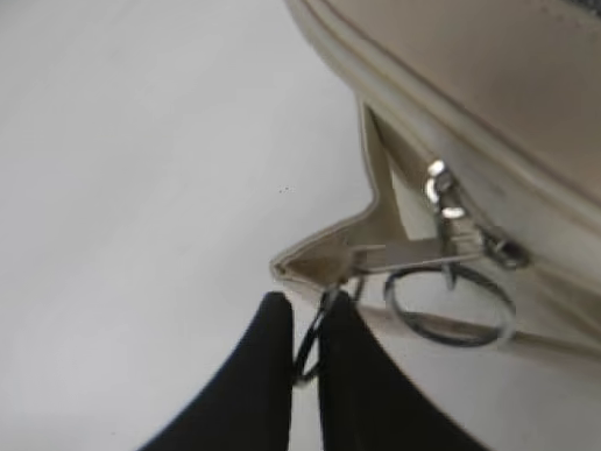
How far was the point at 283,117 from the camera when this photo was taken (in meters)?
0.252

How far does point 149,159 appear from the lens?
271 mm

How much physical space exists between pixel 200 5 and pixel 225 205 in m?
0.113

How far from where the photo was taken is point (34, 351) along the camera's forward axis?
0.259m

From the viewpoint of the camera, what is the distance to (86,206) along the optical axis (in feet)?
0.904

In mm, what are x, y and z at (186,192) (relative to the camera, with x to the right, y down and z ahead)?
(-51, -15, 257)

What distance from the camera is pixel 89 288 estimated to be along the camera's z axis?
0.853 feet

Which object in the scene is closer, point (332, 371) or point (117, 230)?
point (332, 371)

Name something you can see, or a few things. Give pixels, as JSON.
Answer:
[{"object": "zipper track", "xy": [476, 228]}]

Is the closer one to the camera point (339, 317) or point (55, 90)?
point (339, 317)

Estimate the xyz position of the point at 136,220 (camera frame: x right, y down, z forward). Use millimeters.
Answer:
(-74, -2, 262)

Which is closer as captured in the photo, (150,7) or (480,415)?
(480,415)

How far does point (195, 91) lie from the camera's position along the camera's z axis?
0.275 meters

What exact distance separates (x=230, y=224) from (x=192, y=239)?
0.060 ft

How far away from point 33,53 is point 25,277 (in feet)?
0.427

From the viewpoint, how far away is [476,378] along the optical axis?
0.189 meters

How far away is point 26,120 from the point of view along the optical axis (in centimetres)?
30.8
